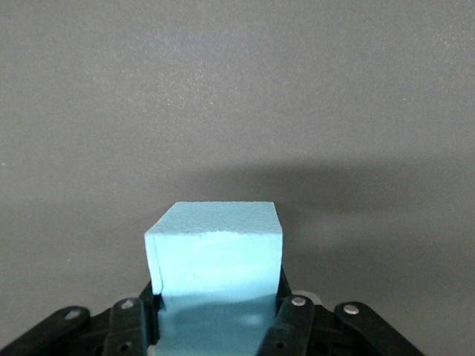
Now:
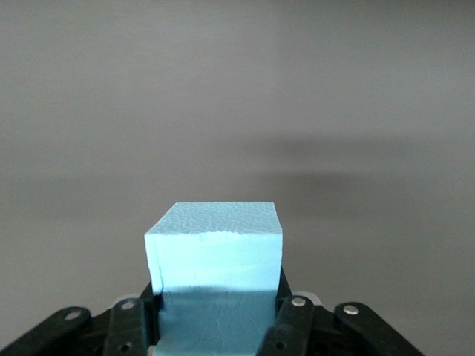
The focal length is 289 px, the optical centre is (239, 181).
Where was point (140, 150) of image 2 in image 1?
[156, 214]
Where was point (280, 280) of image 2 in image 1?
on the gripper
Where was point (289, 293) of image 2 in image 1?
on the gripper
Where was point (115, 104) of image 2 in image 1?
[86, 109]
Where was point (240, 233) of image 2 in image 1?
moved
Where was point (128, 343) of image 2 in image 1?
on the gripper
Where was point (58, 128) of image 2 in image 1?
out of view
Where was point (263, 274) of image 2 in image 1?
moved
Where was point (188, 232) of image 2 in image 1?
moved
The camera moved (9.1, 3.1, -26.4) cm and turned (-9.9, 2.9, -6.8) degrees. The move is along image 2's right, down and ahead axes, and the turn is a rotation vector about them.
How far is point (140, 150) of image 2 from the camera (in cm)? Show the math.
Same point in image 1: (156, 214)
Lens distortion: small
With the camera's turn undone = (156, 214) rotated by (9.9, -2.9, 6.8) degrees = (140, 153)
Disparity in y = 153 - 150 = 3 px, too small to triangulate
Depth by eye ≈ 43.5 cm
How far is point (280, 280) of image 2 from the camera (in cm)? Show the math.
Same point in image 1: it moves with the camera, so can't triangulate
Depth by eye ≈ 13.6 cm
